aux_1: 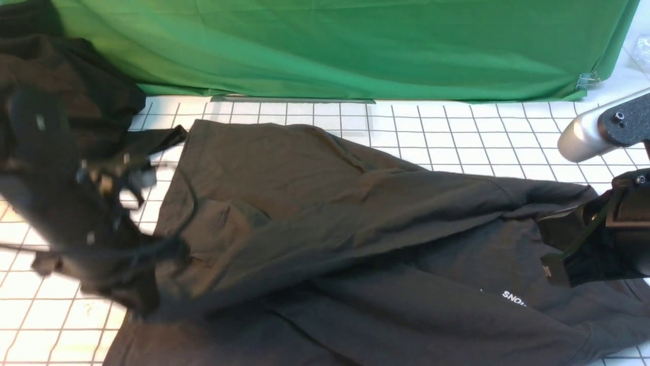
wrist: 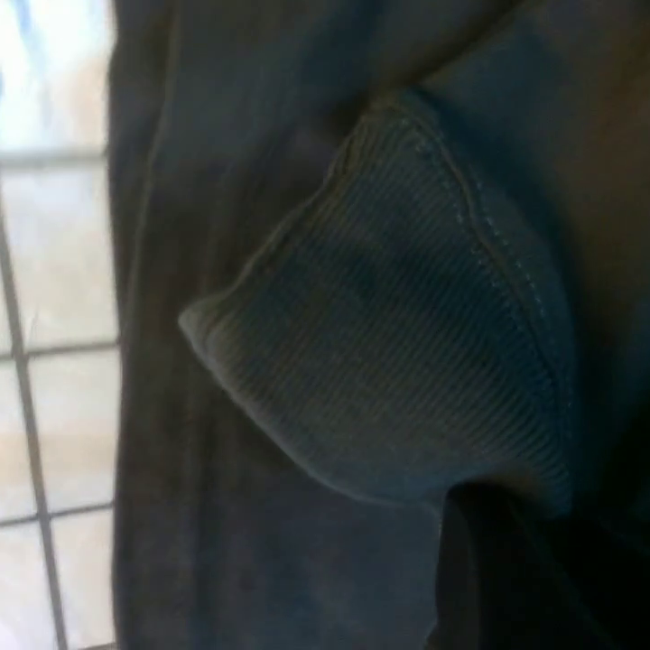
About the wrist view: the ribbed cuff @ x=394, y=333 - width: 62 mm.
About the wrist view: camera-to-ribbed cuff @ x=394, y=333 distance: 137 mm.
